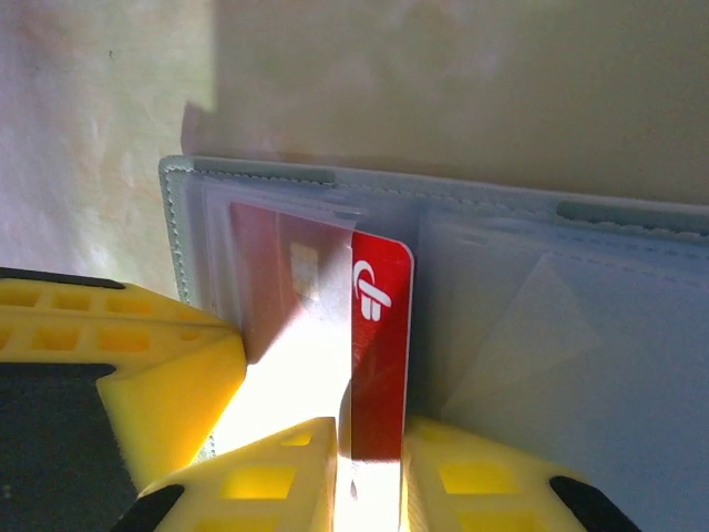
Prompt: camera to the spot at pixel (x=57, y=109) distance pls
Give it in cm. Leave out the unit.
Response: 15.1

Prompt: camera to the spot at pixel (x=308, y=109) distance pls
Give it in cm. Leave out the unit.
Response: 8.8

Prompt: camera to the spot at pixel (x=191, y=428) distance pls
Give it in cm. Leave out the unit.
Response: 9.7

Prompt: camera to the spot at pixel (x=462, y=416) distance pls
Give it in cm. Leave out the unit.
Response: 8.5

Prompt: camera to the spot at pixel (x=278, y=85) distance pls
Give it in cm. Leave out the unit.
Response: 9.0

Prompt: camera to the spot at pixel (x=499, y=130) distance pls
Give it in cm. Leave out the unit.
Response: 6.8

